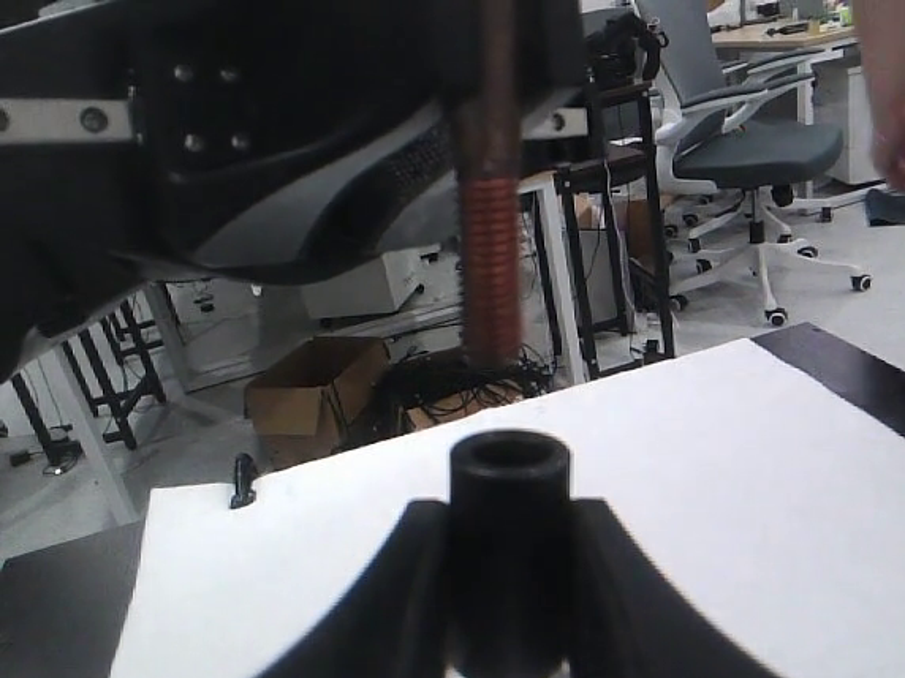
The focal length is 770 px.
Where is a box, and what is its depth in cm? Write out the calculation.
Location: (304, 403)
Endpoints: (256, 431), (387, 361)
Span in pixels = sqrt((387 - 256)^2 + (431 - 361)^2) = 149 px
Physical span ≈ 40.9 cm
Distance from the camera = focal length * physical span / span in pixels = 770 * 40.9 / 149 = 211.4 cm
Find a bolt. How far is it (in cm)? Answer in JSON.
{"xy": [92, 117], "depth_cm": 13.8}
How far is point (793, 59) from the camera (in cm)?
280.7
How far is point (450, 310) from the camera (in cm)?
309.8
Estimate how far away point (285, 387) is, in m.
2.06
